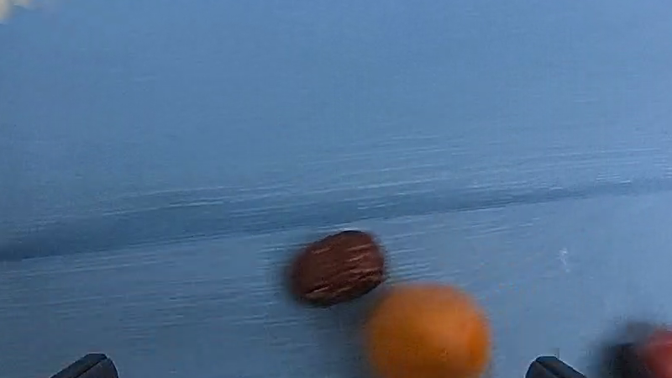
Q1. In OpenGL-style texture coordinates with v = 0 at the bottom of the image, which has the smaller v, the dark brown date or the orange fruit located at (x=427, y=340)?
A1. the orange fruit

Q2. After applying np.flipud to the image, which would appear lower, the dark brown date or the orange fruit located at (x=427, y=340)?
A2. the dark brown date

